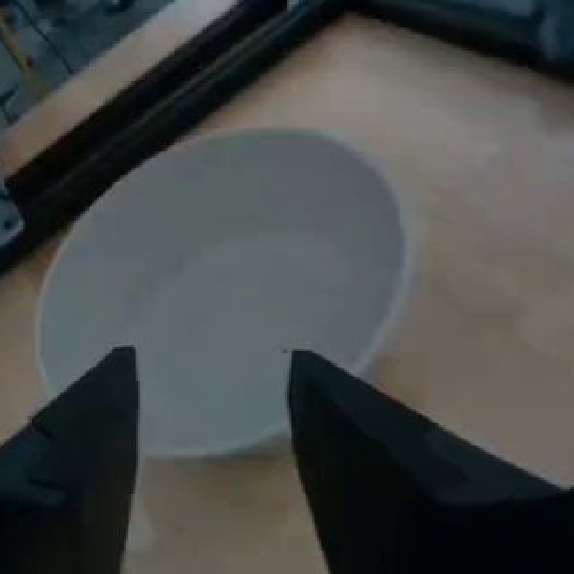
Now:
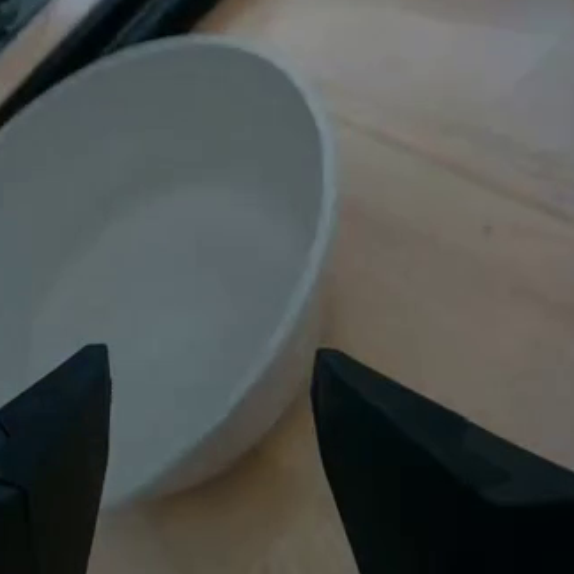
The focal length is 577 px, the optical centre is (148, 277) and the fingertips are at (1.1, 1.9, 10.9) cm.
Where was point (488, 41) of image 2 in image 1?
[475, 132]
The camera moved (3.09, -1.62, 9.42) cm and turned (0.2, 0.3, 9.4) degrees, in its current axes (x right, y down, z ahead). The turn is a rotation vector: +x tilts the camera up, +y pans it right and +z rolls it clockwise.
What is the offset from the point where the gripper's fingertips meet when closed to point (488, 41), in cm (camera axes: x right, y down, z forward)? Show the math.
Same point in image 1: (475, 132)
Lens distortion: small
Without the rotation = (475, 132) rotated by (-0.2, -0.3, -9.4) degrees = (443, 84)
Shift in x = 443 − 488 = -45 px
Pixels from centre = 443 − 148 = 295 px
Depth = (focal length × move right − pixels from centre × move ahead) ÷ shift = (577 × 3.09 − 295 × 9.42) ÷ (-45) = (1782.93 − 2778.9) ÷ (-45) = -995.97 ÷ (-45) = 22.1 cm
Right of the camera ≈ 13.1 cm
Down from the camera ≈ -9.2 cm
Offset = (right, down, depth) − fingertips = (13.1, -9.2, 22.1) − (1.1, 1.9, 10.9) = (12.0, -11.1, 11.2) cm
Between the fingers? no
